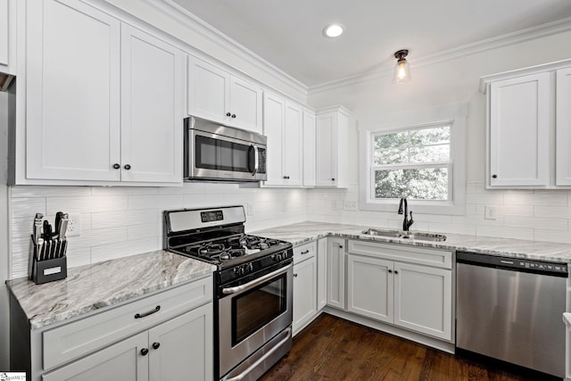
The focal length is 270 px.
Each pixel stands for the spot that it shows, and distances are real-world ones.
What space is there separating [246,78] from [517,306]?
108 inches

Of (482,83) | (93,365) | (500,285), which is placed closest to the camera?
(93,365)

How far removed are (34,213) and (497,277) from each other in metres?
3.05

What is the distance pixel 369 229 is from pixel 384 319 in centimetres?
92

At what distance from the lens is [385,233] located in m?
2.89

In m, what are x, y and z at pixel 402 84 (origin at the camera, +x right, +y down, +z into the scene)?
(1.31, -1.18, 3.00)

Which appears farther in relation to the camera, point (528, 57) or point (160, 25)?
point (528, 57)

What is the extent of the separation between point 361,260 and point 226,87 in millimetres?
2001

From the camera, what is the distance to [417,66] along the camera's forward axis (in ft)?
9.56

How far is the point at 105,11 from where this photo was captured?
1.45 m

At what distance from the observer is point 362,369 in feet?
6.88

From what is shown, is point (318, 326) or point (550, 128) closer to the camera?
point (550, 128)

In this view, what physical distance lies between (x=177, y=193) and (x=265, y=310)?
1.13m

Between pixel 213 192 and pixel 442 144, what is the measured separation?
7.94 feet

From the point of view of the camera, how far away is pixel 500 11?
2.10m

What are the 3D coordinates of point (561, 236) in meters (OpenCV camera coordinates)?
(2.32, 0.39, 2.27)

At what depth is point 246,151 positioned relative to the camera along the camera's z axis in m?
2.25

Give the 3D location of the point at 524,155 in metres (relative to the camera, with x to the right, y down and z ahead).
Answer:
(1.92, -0.28, 2.17)

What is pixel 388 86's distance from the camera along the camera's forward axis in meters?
3.11

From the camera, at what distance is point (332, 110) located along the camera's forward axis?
3.20m

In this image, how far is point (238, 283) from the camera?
174 cm

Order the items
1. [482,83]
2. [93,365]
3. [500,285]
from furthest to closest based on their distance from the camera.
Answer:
[482,83], [500,285], [93,365]
